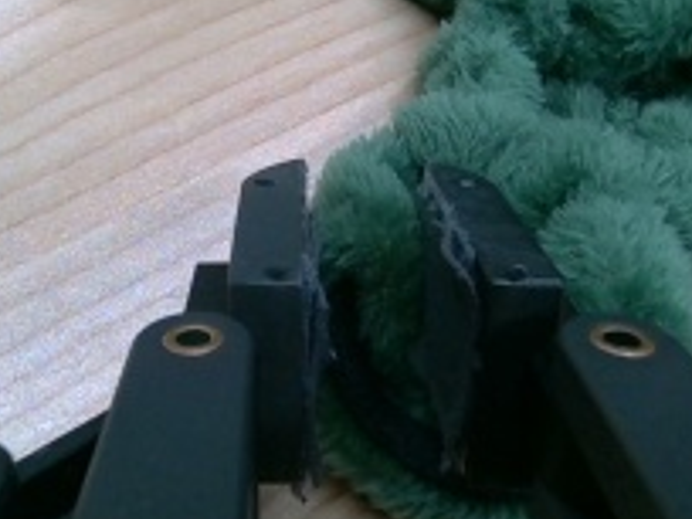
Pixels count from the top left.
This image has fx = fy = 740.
- The spot at pixel column 524, row 320 is how far from the camera?
- approx. 0.076 metres
- checking depth order, the spot at pixel column 561, row 476 or the spot at pixel column 639, row 96 nearer the camera?
- the spot at pixel column 561, row 476
- Measure the spot at pixel column 524, row 320 to the spot at pixel column 269, row 310, straight line.
- approx. 0.026 metres
- how far away is the spot at pixel column 8, row 232 from the camera in this shot
- approx. 0.103 metres
- Determine whether the spot at pixel column 269, row 310 is positioned farther from the camera than the spot at pixel column 605, row 103. (Y/N)
- N
- Give the depth of the spot at pixel column 476, row 184 relative to the camera.
- approx. 0.093 metres
